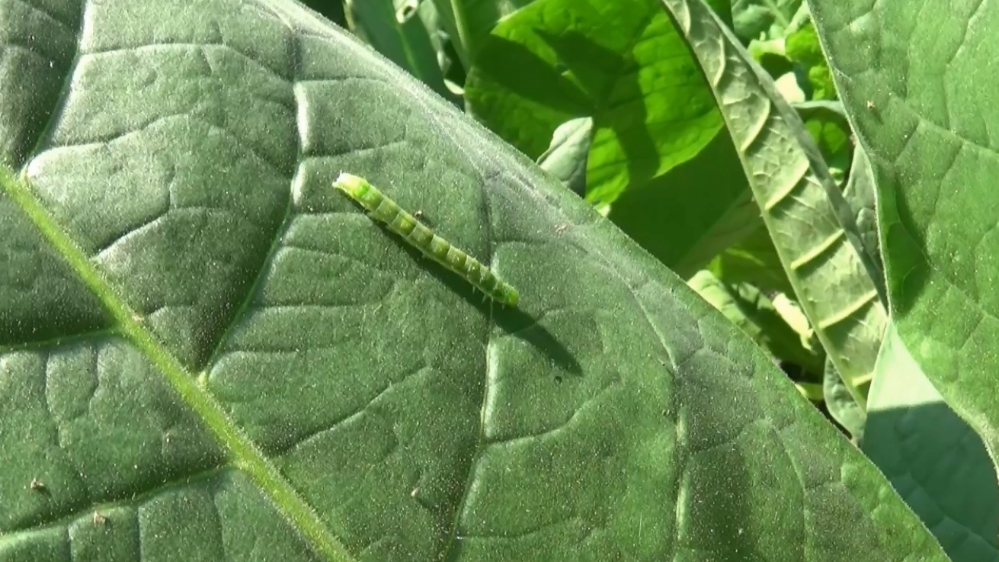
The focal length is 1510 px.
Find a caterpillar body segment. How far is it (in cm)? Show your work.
Pixel: (427, 239)
Edges: (339, 177), (517, 301)
Apparent size = sqrt((517 - 339)^2 + (301 - 177)^2) = 217 px
Physical size: about 2.9 cm
Depth = focal length * physical size / apparent size = 1510 * 2.9 / 217 = 20.2 cm
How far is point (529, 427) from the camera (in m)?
0.204
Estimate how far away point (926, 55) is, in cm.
21.6
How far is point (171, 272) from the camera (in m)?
0.184
